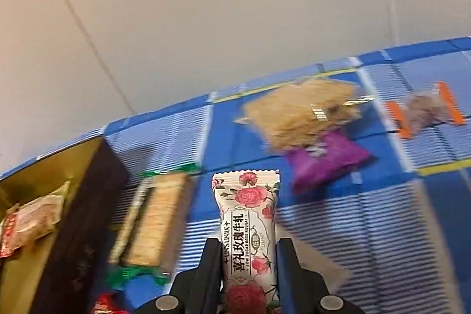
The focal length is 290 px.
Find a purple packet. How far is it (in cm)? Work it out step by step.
Pixel: (324, 161)
Opposite edges: (293, 173), (356, 144)
Span in the image = √((356 − 293)² + (173 − 144)²) = 69 px
Actual span ≈ 4.6 cm
Depth = focal length × actual span ÷ span in the image = 290 × 4.6 ÷ 69 = 19.3 cm
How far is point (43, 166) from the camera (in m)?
0.309
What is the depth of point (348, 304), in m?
0.074
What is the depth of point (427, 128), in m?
0.201
